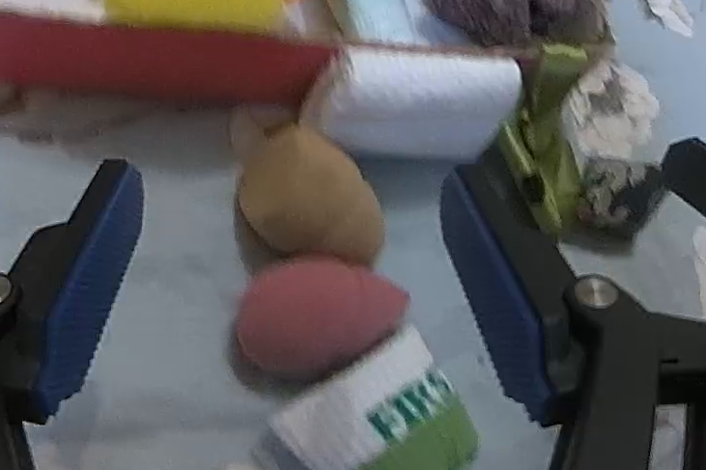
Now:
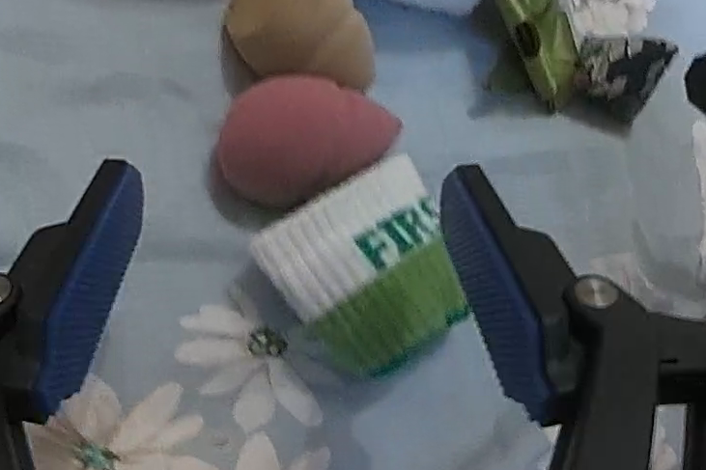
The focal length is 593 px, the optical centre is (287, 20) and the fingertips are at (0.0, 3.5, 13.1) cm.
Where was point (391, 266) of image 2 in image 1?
[400, 439]
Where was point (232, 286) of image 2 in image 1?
[256, 448]
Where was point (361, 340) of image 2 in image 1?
out of view
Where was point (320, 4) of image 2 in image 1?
[330, 189]
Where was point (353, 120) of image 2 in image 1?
[363, 300]
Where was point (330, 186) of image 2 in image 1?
[344, 366]
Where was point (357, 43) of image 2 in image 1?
[367, 224]
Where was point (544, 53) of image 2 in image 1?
[548, 195]
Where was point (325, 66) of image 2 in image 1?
[337, 246]
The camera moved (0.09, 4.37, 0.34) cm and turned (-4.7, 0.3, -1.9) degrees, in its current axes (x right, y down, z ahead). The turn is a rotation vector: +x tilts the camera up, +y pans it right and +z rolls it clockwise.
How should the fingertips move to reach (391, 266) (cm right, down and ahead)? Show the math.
Same point in image 1: (400, 439)
Lens distortion: too large to triangulate
Depth by eye ≈ 13.9 cm
Right of the camera ≈ 2.6 cm
Down from the camera ≈ 6.2 cm
From the fingertips = (right, down, depth) - fingertips = (2.6, 6.2, 13.9) - (0.0, 3.5, 13.1) = (2.6, 2.7, 0.8) cm
Would the fingertips close on that exact spot? no
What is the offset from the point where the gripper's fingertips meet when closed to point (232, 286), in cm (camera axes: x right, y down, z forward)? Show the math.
Same point in image 1: (256, 448)
Lens distortion: too large to triangulate
Depth by eye ≈ 15.4 cm
Right of the camera ≈ -1.5 cm
Down from the camera ≈ 7.5 cm
From the fingertips = (right, down, depth) - fingertips = (-1.5, 7.5, 15.4) - (0.0, 3.5, 13.1) = (-1.5, 4.0, 2.3) cm
Would the fingertips close on that exact spot? no
